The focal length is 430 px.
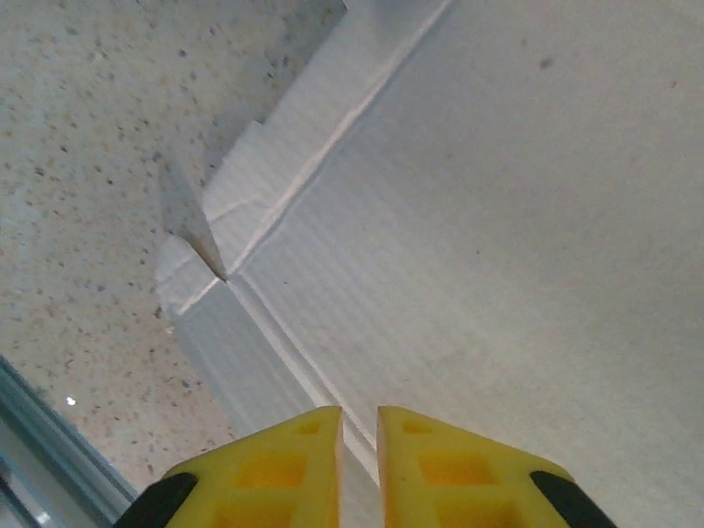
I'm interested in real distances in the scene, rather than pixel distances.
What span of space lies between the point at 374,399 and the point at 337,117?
7.7 cm

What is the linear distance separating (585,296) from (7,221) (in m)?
0.23

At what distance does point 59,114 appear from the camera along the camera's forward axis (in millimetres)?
170

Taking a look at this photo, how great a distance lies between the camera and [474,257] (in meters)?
0.10

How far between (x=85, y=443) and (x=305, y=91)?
0.537 feet

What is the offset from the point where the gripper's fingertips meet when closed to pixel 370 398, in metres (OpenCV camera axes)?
(0.003, 0.001, 0.024)

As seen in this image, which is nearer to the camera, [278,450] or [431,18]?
[278,450]

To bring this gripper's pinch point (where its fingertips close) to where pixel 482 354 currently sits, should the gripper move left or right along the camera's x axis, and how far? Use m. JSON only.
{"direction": "right", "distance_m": 0.030}

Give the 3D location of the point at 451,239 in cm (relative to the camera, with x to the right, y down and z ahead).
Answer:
(2.4, -0.7, 10.5)

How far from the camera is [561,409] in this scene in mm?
96

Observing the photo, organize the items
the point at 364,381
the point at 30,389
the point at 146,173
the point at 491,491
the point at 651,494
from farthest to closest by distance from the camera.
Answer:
the point at 30,389
the point at 146,173
the point at 364,381
the point at 651,494
the point at 491,491

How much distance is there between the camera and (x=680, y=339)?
8.6 centimetres

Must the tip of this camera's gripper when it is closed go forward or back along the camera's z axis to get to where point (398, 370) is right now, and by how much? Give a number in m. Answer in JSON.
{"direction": "forward", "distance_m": 0.020}

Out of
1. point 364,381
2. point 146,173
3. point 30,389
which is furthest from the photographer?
point 30,389

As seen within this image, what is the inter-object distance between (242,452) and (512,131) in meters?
0.09

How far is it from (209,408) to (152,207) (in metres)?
0.07

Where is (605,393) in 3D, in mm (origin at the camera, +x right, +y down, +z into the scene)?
(55, 27, 92)

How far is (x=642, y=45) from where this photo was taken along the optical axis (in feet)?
0.29

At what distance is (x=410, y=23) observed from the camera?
0.11 meters

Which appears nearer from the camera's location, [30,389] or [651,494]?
[651,494]

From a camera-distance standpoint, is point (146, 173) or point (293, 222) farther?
point (146, 173)

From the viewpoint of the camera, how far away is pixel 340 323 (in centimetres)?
11.9

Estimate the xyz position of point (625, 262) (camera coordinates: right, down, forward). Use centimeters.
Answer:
(5.7, -0.1, 9.0)

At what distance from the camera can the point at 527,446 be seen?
100 millimetres

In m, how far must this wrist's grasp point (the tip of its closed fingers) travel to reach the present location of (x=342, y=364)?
0.03

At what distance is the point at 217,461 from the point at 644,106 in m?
0.10

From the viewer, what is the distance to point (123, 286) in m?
0.16
